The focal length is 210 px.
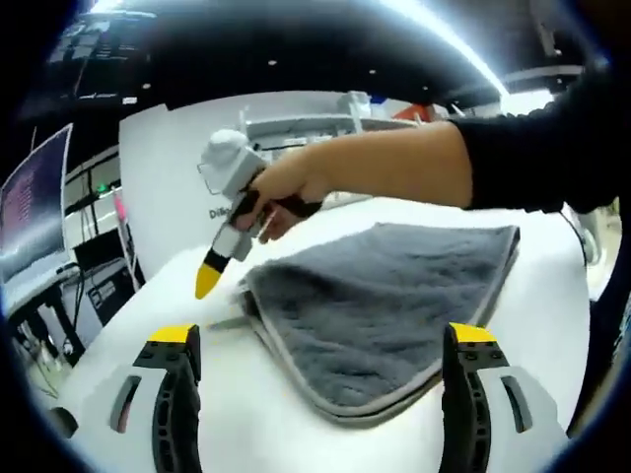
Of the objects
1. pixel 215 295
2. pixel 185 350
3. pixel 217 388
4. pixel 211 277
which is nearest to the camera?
pixel 185 350

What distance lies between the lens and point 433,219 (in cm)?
48.1

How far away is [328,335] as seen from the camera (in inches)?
6.29

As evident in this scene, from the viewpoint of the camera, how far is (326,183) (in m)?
0.214

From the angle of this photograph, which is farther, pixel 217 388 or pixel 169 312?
pixel 169 312

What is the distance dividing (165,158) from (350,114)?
2507 mm

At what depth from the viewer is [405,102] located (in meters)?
3.812

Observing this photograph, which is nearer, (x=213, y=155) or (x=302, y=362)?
(x=302, y=362)

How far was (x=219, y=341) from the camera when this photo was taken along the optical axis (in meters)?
0.179

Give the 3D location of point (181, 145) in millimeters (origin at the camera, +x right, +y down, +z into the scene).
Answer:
(-1776, -1168, 2101)

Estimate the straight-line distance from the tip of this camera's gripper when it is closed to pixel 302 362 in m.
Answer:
0.039

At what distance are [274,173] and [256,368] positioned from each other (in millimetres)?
187

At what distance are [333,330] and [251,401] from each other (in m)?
0.090

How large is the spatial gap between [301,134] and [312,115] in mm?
596

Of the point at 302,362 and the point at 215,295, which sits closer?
the point at 302,362

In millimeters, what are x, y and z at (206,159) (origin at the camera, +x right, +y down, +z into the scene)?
(-128, -87, 203)

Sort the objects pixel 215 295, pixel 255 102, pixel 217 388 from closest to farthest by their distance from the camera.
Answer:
pixel 217 388, pixel 215 295, pixel 255 102

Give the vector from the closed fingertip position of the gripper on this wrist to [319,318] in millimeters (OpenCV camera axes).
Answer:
(3, 28, 63)

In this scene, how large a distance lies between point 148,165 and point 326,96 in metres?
2.948

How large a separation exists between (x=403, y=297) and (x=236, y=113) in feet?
10.226

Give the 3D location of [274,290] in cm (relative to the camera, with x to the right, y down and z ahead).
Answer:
(-5.8, 7.1, 26.3)

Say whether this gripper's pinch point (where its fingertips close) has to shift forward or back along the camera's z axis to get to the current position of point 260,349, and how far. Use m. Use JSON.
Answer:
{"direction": "forward", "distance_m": 0.038}

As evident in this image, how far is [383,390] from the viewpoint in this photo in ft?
0.304

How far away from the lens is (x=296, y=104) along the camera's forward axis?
278.7cm

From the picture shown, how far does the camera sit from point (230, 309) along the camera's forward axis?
24.5 centimetres

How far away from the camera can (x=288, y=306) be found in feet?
0.711

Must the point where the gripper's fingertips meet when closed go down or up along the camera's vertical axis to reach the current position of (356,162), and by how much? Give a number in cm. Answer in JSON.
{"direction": "up", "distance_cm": 12.2}
